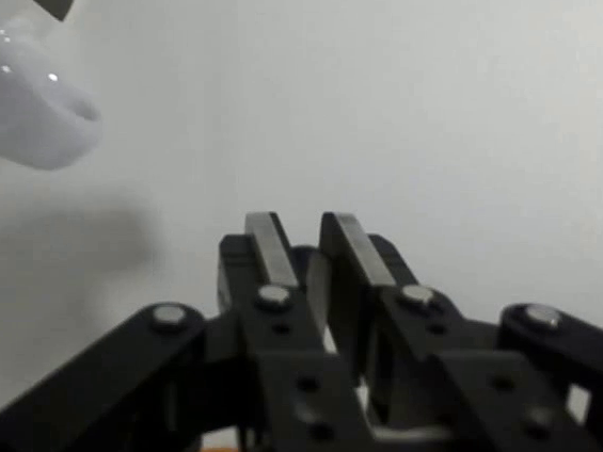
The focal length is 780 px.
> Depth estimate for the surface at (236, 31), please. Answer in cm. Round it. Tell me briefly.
22 cm.
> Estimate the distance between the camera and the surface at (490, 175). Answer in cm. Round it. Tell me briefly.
Depth: 23 cm.
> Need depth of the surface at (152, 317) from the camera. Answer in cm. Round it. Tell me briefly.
Around 12 cm.
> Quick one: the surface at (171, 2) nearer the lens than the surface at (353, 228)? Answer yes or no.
No
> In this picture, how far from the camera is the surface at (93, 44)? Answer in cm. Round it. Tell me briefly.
Maybe 22 cm.
